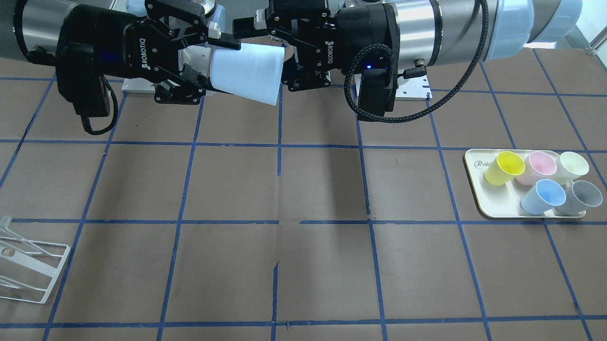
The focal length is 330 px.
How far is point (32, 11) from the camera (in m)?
0.345
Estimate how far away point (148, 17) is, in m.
0.368
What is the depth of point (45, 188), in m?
0.867
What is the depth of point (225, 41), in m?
0.393
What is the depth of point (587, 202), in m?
0.853
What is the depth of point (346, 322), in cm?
74.3
